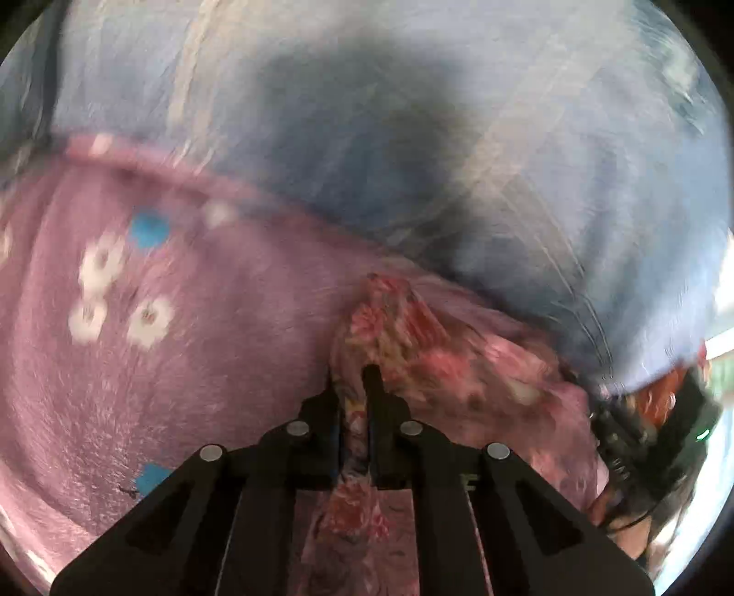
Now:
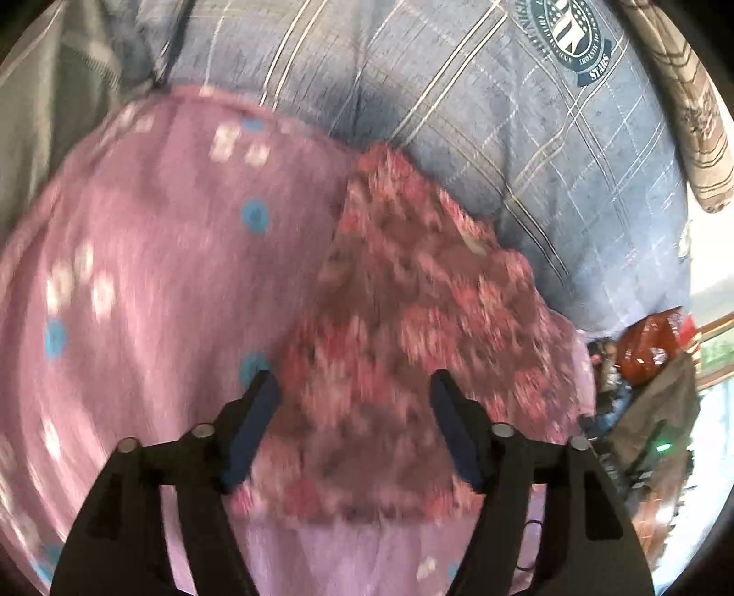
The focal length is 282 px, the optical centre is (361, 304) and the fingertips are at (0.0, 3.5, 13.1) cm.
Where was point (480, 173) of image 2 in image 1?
[550, 272]
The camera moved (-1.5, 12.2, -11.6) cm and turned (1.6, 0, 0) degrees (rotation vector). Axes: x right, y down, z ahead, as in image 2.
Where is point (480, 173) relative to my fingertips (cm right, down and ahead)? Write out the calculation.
Same point in image 1: (550, 272)
Lens distortion: too large to triangulate
Depth by eye ≈ 25.3 cm
Right of the camera ≈ 12.4 cm
Down from the camera ≈ -13.6 cm
Offset = (right, down, depth) - fingertips = (12.4, -13.6, 25.3) - (0.0, 3.5, 13.1) = (12.4, -17.1, 12.2) cm
Would closing now pinch that exact spot? no
